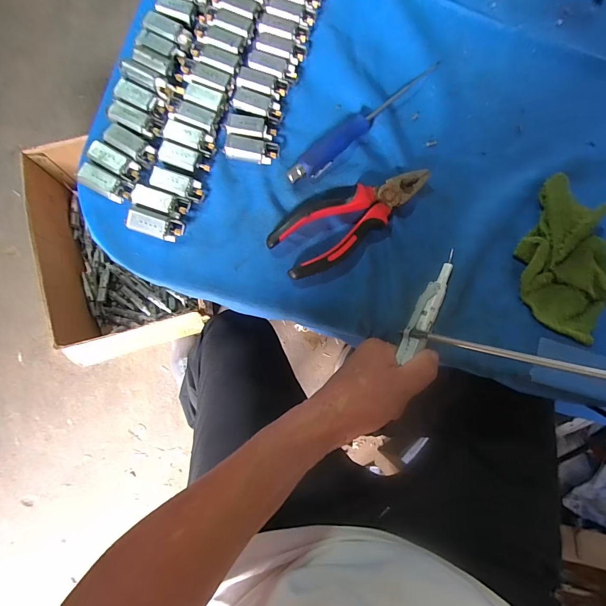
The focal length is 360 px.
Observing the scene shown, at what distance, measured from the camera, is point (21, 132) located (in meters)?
0.949

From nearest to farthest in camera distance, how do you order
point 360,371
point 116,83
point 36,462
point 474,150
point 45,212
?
point 360,371 → point 116,83 → point 474,150 → point 45,212 → point 36,462

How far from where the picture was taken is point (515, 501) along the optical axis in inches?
17.28

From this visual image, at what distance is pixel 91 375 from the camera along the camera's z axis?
901mm

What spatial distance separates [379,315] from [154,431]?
77.8 centimetres

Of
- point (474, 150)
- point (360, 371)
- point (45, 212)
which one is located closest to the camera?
point (360, 371)

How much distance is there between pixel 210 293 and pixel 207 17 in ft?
0.859

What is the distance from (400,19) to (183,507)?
0.473 meters

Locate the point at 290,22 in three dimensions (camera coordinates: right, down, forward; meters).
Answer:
(-0.012, -0.266, 0.339)

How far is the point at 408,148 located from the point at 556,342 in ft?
0.749

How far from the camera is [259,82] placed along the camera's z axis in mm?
328

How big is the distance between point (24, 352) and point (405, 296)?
972mm

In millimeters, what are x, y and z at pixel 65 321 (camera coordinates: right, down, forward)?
(-505, 40, 761)

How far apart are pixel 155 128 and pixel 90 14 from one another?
1.074 metres

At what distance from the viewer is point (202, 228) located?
319mm

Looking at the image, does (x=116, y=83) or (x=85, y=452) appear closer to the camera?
(x=116, y=83)

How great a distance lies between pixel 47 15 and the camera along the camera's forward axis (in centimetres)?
96.1

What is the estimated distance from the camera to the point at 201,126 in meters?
0.317

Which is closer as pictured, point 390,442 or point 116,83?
point 116,83

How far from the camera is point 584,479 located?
0.830 m

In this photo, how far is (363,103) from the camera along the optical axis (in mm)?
347

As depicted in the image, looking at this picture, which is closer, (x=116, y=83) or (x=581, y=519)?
(x=116, y=83)

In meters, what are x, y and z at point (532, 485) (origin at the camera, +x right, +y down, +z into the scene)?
(0.281, 0.224, 0.438)
